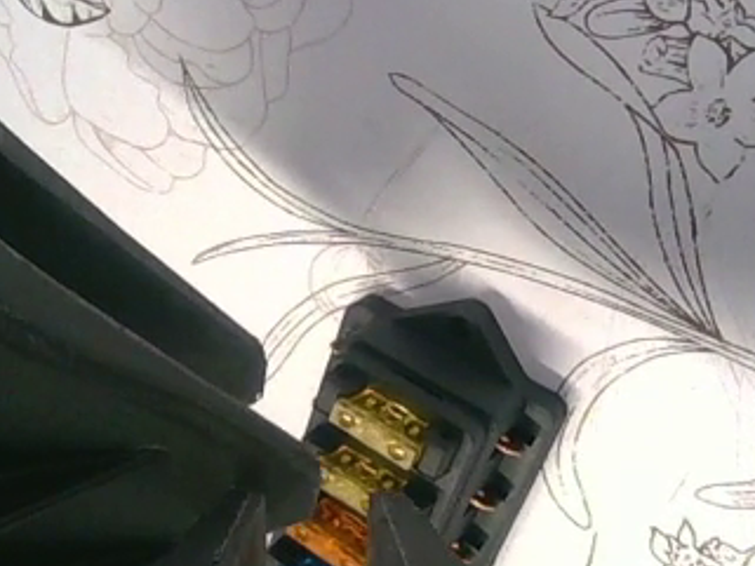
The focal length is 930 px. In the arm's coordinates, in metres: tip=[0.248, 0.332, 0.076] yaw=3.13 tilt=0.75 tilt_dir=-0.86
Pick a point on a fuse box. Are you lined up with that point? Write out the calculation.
Fuse box: pixel (431, 416)
Where the gripper would land if it went straight down: (400, 436)
Offset right in the image ≈ 0.004 m
Offset up in the image ≈ 0.003 m
Image right, in the arm's axes = (cos(yaw), sin(yaw)) = (cos(3.13), sin(3.13)) = (-1.000, 0.012)
Image up, in the arm's axes = (-sin(yaw), cos(yaw)) = (-0.012, -1.000)
Move = offset right * image right + offset up * image up = 0.004 * (-1.000, 0.012) + 0.003 * (-0.012, -1.000) = (-0.004, -0.003) m
Target = tip + move = (0.248, 0.332) + (-0.004, -0.003) = (0.244, 0.329) m
Distance to move = sqrt((-0.004)^2 + (-0.003)^2) = 0.005 m
Lined up (within 0.02 m)? 0.005 < 0.02, so yes
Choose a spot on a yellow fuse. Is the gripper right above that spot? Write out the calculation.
Yellow fuse: pixel (370, 416)
Where the gripper would land if it went straight down: (400, 436)
Offset right in the image ≈ -0.007 m
Offset up in the image ≈ 0.003 m
Image right, in the arm's axes = (cos(yaw), sin(yaw)) = (cos(3.13), sin(3.13)) = (-1.000, 0.012)
Image up, in the arm's axes = (-sin(yaw), cos(yaw)) = (-0.012, -1.000)
Move = offset right * image right + offset up * image up = -0.007 * (-1.000, 0.012) + 0.003 * (-0.012, -1.000) = (0.007, -0.003) m
Target = tip + move = (0.248, 0.332) + (0.007, -0.003) = (0.255, 0.329) m
Distance to move = sqrt(0.007^2 + (-0.003)^2) = 0.008 m
Lined up (within 0.02 m)? 0.008 < 0.02, so yes
